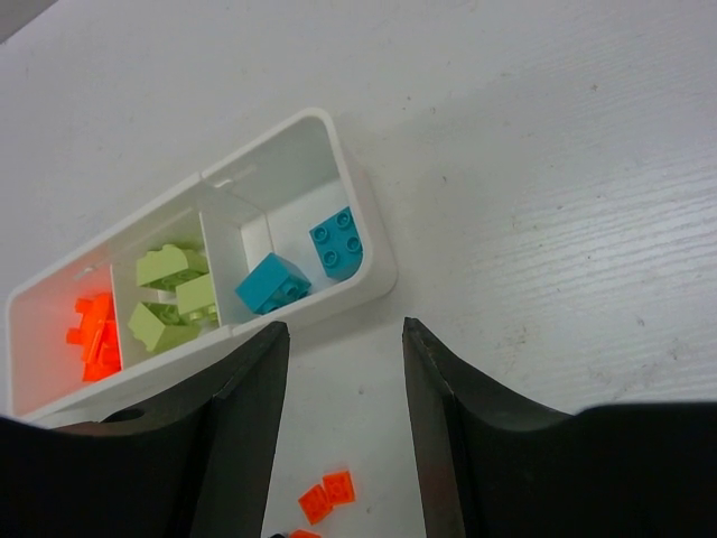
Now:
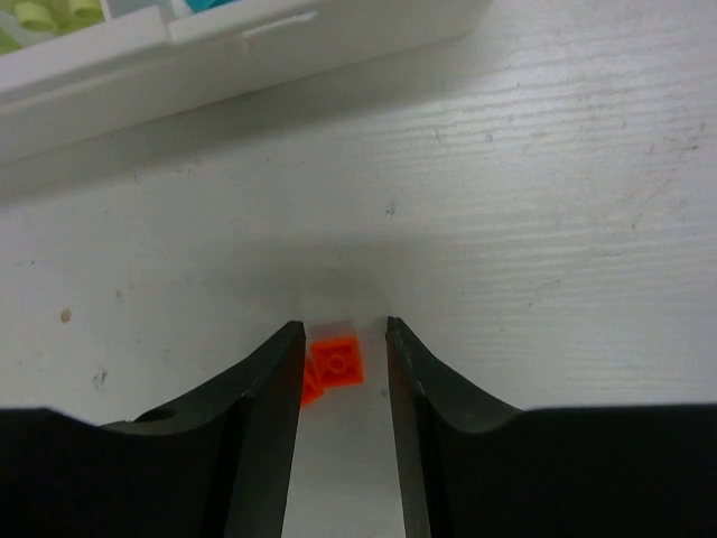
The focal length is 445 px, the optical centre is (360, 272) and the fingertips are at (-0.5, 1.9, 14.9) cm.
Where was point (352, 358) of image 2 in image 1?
[345, 484]
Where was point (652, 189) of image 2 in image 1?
[505, 369]
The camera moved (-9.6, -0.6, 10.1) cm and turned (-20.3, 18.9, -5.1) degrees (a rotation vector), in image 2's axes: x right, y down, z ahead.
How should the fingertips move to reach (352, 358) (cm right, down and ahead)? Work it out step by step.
Match in image 1: (345, 484)
Lens distortion: small
With the camera's turn undone = (345, 484) rotated by (20.3, -18.9, 5.1) degrees = (187, 311)
Parallax in x = 187 - 352 = -165 px
Pixels from centre = 187 - 360 = -173 px
Depth = (focal length * move right - pixels from centre * move ahead) / parallax = (445 * (-9.6) - (-173) * 10.1) / (-165) = (-4272 - (-1747.3)) / (-165) = -2524.7 / (-165) = 15.3 cm
Right of the camera = (x - centre x) * depth / focal length = (352 - 360) * 15.3 / 445 = -0.3 cm
Down from the camera = (y - centre y) * depth / focal length = (358 - 272) * 15.3 / 445 = 3.0 cm
From the fingertips = (right, down, depth) - fingertips = (-0.3, 3.0, 15.3) - (-0.5, 1.9, 14.9) = (0.2, 1.1, 0.4) cm
Is that point where the fingertips would close? yes
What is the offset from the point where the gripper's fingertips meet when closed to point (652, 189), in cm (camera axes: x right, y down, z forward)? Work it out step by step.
Match in image 1: (505, 369)
Lens distortion: small
With the camera's turn undone = (505, 369) rotated by (20.3, -18.9, 5.1) degrees = (349, 213)
Parallax in x = 349 - 652 = -303 px
Pixels from centre = 349 - 360 = -11 px
Depth = (focal length * move right - pixels from centre * move ahead) / parallax = (445 * (-9.6) - (-11) * 10.1) / (-303) = (-4272 - (-111.1)) / (-303) = -4160.9 / (-303) = 13.7 cm
Right of the camera = (x - centre x) * depth / focal length = (652 - 360) * 13.7 / 445 = 9.0 cm
Down from the camera = (y - centre y) * depth / focal length = (189 - 272) * 13.7 / 445 = -2.6 cm
From the fingertips = (right, down, depth) - fingertips = (9.0, -2.6, 13.7) - (-0.5, 1.9, 14.9) = (9.5, -4.5, -1.2) cm
Is that point where the fingertips would close? no
